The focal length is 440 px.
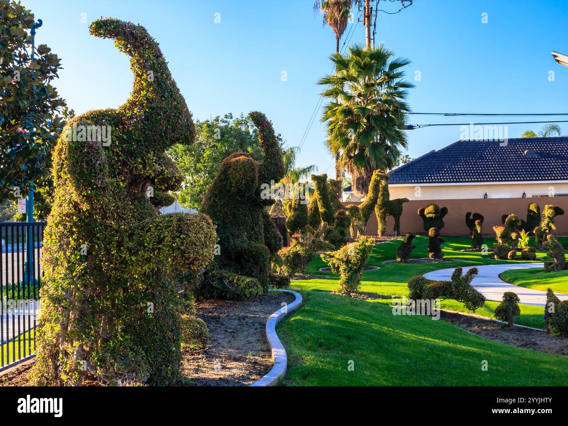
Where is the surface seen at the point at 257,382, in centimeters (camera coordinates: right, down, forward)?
(-28, 179, 463)

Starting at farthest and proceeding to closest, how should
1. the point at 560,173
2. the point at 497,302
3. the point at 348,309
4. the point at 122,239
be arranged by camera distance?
1. the point at 560,173
2. the point at 497,302
3. the point at 348,309
4. the point at 122,239

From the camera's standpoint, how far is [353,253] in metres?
11.3

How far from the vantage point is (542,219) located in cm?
2370

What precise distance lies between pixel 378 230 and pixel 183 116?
2166 cm

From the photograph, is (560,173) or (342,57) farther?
(560,173)

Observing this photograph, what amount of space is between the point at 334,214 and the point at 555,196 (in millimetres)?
18451

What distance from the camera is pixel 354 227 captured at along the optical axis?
25650mm

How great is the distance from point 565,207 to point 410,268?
51.4ft

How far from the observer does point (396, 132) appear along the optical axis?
23.2 metres

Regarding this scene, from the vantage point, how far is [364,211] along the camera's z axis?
22885mm

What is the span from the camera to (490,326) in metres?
9.17

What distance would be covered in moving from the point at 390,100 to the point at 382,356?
1871 centimetres

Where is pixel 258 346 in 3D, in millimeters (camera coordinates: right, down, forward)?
(-358, 1877, 6141)

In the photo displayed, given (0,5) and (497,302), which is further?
(497,302)

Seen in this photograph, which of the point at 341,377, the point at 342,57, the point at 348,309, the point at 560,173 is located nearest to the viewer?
the point at 341,377

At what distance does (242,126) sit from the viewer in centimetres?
2482

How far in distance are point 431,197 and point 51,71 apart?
29.3 m

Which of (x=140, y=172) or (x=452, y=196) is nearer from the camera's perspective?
(x=140, y=172)

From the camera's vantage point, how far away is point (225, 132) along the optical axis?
23411 mm

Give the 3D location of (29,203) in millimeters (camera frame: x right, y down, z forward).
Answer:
(-5033, -181, 8640)

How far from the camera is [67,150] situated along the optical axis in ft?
13.4
